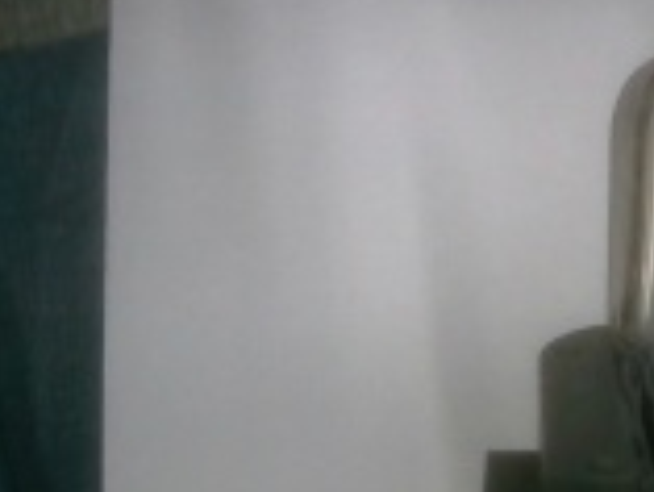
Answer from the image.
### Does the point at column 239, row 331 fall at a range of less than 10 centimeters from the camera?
No

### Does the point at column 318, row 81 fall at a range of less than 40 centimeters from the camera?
Yes

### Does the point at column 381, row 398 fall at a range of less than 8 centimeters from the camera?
No

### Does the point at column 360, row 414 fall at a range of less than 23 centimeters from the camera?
Yes

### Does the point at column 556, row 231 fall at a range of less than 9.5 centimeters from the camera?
No

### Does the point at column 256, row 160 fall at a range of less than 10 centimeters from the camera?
No

